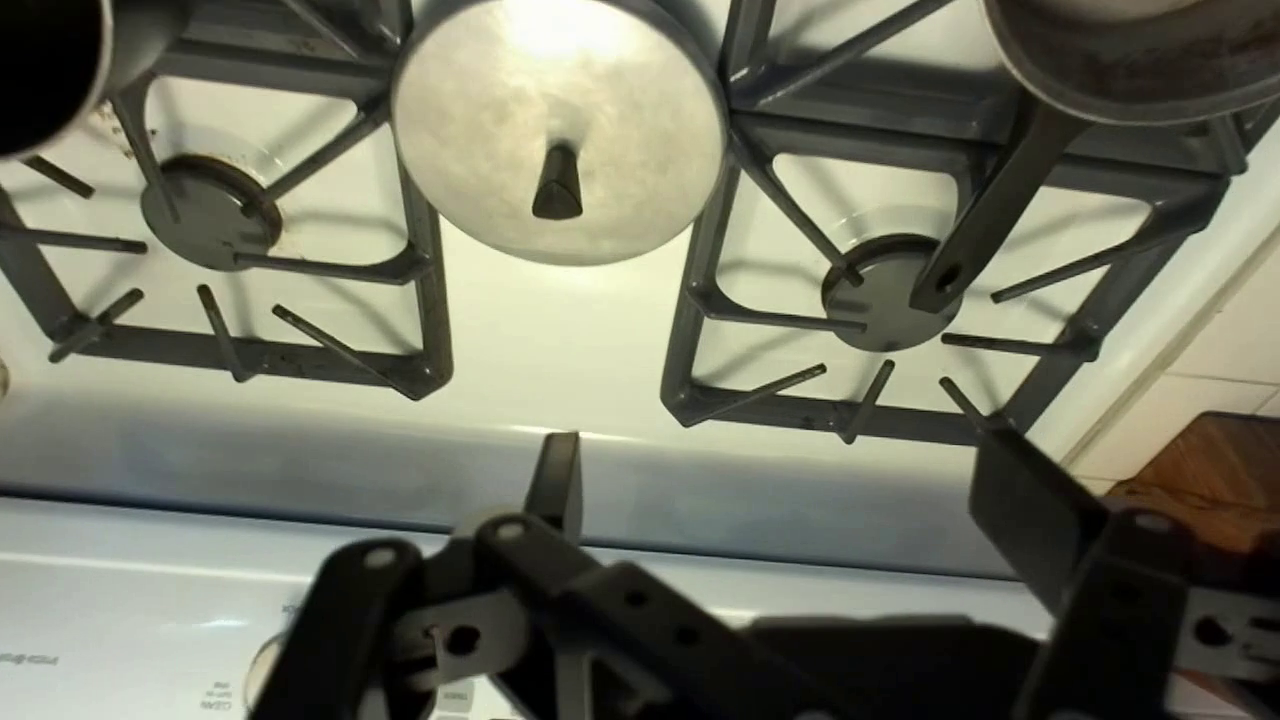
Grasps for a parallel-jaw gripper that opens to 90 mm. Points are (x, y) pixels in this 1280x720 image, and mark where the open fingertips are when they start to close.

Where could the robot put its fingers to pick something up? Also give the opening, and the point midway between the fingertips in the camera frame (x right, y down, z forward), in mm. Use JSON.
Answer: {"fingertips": [[703, 385], [721, 423]], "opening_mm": 40, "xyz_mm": [47, 28, 506]}

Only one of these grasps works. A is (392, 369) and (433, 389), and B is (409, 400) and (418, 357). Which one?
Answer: B

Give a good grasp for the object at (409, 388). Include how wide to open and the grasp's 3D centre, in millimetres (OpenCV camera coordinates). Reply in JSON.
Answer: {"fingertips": [[395, 400], [413, 356]], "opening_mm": 53, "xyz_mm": [-164, 11, 501]}

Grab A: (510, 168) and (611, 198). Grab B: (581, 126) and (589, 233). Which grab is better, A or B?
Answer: A

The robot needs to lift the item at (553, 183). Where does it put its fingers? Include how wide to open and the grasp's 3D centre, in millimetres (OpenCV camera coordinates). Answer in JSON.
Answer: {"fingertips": [[516, 174], [604, 189]], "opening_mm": 45, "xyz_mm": [-43, -94, 381]}

